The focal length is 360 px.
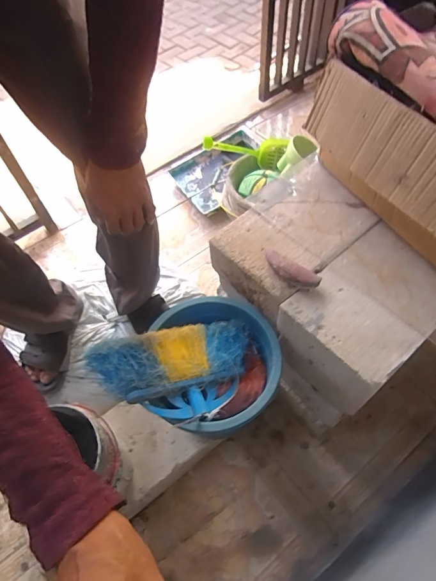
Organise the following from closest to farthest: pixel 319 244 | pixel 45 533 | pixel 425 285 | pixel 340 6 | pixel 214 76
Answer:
pixel 45 533 → pixel 425 285 → pixel 319 244 → pixel 340 6 → pixel 214 76

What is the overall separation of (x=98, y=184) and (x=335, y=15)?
1588mm

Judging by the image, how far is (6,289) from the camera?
629 millimetres

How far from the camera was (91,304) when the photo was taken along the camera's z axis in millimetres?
964

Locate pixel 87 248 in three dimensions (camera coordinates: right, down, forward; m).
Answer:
(-0.475, -0.153, 1.323)

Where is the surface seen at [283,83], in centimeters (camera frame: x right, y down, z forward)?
(29.6, -93.6, 163.7)

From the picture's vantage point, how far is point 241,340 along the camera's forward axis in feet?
2.298

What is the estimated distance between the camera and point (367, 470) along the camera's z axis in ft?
2.801

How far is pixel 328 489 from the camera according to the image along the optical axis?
0.825 m

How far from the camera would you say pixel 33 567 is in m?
0.794

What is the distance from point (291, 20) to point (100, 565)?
1810mm

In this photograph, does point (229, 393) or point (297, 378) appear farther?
point (297, 378)

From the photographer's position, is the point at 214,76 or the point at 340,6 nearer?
the point at 340,6

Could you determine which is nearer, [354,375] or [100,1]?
[100,1]

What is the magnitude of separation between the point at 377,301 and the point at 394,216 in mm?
167

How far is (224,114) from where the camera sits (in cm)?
245.4

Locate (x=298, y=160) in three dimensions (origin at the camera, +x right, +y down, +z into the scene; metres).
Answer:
(0.207, -0.333, 0.930)

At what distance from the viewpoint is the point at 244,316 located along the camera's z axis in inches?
27.84

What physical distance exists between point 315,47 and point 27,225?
4.663 feet

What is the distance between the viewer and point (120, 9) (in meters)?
0.333

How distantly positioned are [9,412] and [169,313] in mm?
450

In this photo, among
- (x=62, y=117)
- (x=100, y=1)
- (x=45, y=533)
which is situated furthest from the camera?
(x=62, y=117)

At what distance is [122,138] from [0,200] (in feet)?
2.846
